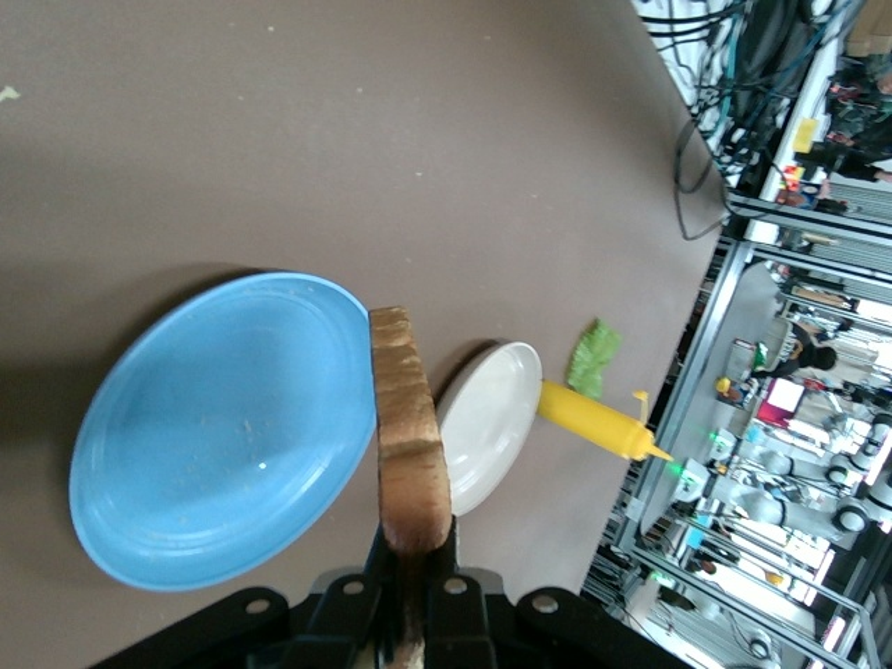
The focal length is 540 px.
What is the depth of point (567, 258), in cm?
66.8
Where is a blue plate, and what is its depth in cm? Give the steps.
Location: (227, 428)
Opposite edges: (96, 561), (356, 301)
Apparent span = √((356 - 96)² + (561 - 301)²) = 368 px
Actual span ≈ 20.0 cm
Distance from the camera = focal length · actual span / apparent span = 540 · 20.0 / 368 = 29.3 cm
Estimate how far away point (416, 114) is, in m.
0.372
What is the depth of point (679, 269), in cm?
117.5
